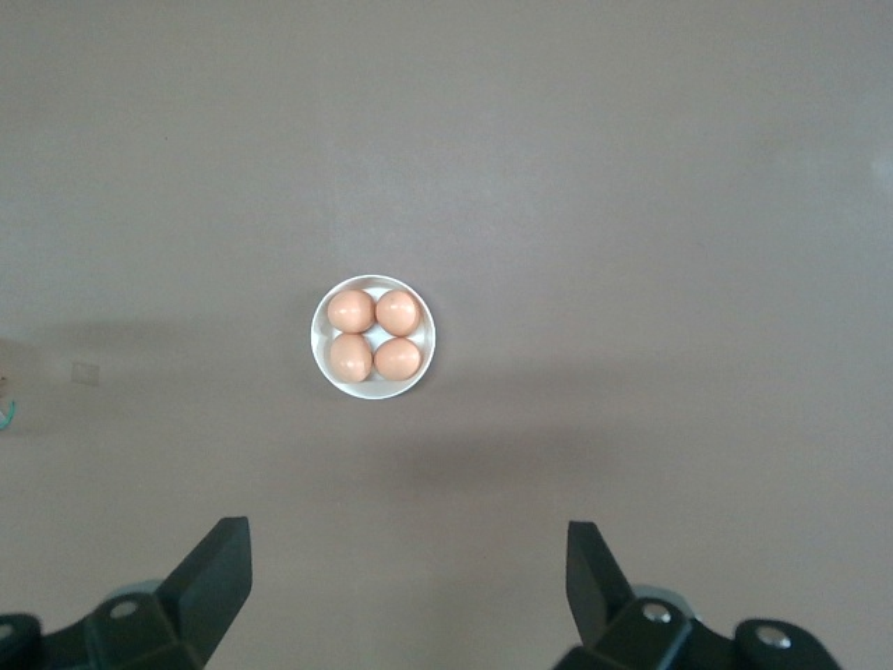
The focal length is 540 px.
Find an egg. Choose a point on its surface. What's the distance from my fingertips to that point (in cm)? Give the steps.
Where the fingertips would meet: pixel (414, 533), depth ≈ 16.4 cm
Egg: pixel (352, 307), depth ≈ 50.7 cm
Ahead = object depth − fingertip depth = 50.7 − 16.4 = 34.3 cm
Right of the fingertips ≈ -8.1 cm
Down from the fingertips ≈ -8.7 cm
Straight-line distance = √(ahead² + right² + down²) = √(34.3² + (-8.1)² + (-8.7)²) = 36.3 cm
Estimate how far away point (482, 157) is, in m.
0.54
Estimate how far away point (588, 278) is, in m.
0.55
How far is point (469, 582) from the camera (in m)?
0.59
